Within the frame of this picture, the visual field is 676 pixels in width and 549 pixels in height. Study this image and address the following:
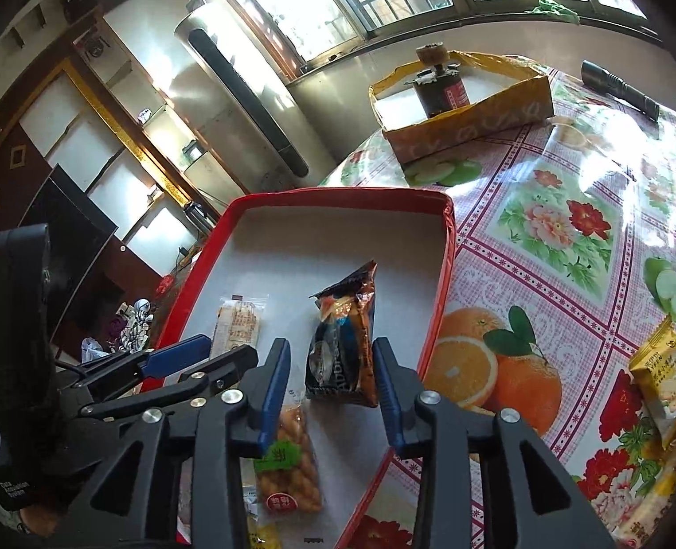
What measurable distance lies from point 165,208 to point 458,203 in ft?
6.597

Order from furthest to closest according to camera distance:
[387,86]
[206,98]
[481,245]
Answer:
[206,98] → [387,86] → [481,245]

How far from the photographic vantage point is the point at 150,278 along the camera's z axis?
1.692 metres

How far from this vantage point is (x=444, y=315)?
0.474 ft

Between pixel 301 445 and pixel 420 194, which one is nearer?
pixel 301 445

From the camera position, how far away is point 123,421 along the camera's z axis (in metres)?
0.068

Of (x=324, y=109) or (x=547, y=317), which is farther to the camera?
(x=324, y=109)

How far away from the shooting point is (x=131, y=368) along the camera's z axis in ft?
0.423

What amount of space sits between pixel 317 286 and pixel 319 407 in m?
0.080

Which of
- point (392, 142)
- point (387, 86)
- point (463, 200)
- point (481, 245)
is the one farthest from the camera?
point (387, 86)

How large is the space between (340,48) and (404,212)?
1743mm

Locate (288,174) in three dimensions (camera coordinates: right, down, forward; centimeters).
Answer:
(-36.2, -73.7, 189.9)

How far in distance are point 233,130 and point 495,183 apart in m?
2.001

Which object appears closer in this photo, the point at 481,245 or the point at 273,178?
the point at 481,245

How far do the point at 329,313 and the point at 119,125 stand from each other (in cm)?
204.7

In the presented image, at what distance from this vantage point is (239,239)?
0.805 feet

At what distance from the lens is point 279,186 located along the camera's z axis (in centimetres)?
212.1

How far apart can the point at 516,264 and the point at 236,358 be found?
0.579 ft

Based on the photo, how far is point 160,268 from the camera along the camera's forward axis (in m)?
1.738

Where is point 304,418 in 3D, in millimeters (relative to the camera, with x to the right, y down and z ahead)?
(-19, 82, 140)

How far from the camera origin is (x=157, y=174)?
1.490 metres

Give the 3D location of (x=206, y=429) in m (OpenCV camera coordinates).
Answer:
(-0.036, 0.042, 0.059)

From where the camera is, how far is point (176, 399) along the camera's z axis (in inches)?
3.66
